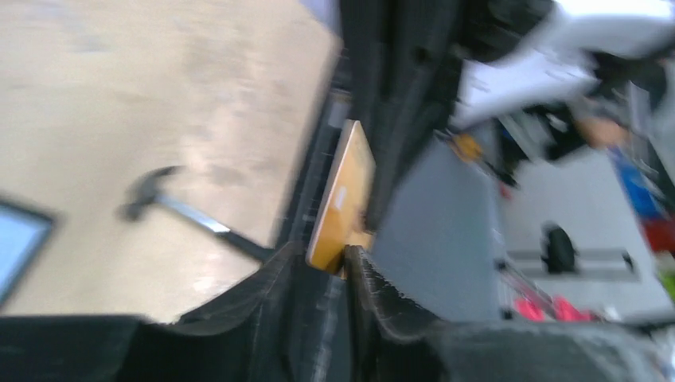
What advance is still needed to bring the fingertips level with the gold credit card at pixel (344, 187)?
0.9 centimetres in the pointing direction.

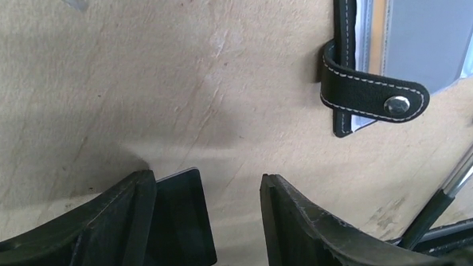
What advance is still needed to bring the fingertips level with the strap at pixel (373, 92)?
2.1 centimetres in the pointing direction.

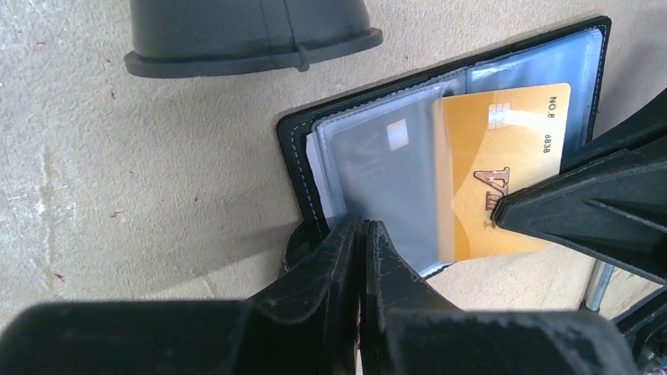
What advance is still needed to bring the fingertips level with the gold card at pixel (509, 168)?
2.7 centimetres in the pointing direction.

